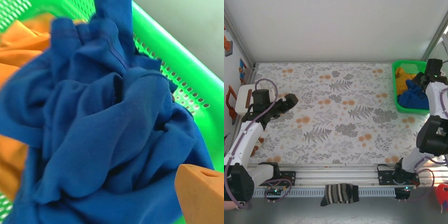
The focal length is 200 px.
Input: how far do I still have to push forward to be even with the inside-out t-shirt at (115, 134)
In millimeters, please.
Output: 35
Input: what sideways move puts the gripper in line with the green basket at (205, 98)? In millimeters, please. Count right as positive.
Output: +115
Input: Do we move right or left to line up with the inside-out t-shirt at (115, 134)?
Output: right
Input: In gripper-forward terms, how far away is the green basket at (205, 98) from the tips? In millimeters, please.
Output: 103
